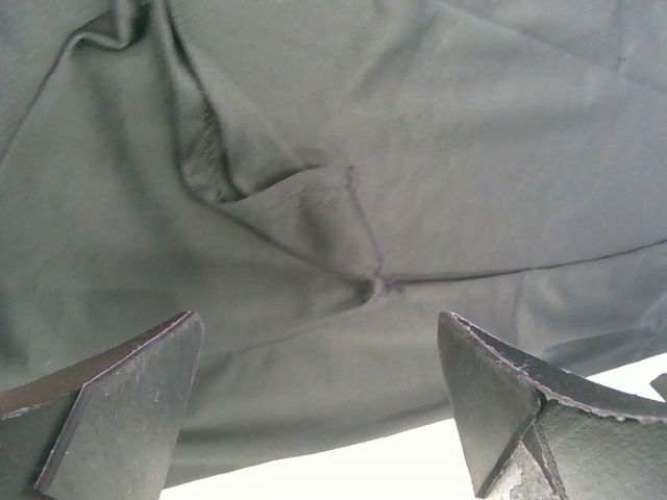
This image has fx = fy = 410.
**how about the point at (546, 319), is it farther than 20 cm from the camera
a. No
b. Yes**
b.

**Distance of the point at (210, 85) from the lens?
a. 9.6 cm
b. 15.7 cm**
b.

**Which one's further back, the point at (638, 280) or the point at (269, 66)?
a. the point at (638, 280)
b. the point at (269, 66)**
a.

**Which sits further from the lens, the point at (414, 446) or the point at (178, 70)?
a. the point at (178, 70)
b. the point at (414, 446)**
b.

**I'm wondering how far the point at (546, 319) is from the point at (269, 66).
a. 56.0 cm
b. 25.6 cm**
b.

